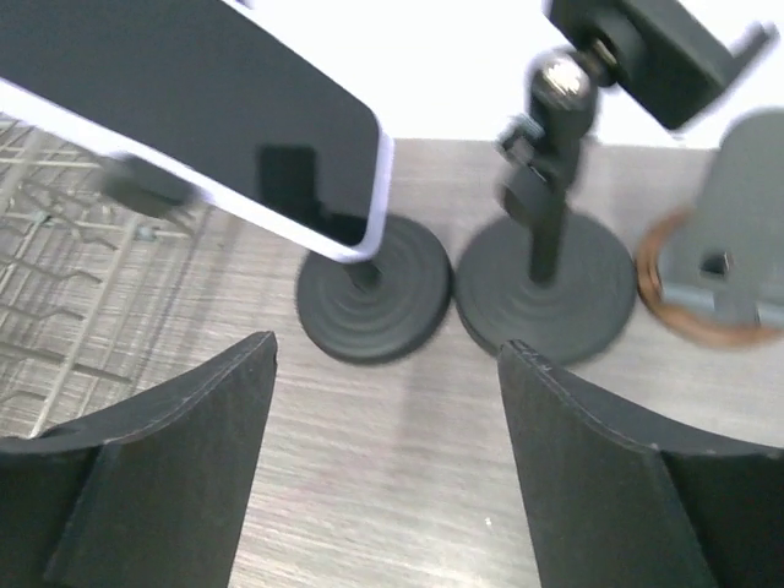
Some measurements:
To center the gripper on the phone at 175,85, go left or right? left
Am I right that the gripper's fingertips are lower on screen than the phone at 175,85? yes
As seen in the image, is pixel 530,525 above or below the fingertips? below
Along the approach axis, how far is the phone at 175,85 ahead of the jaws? 6.0 cm
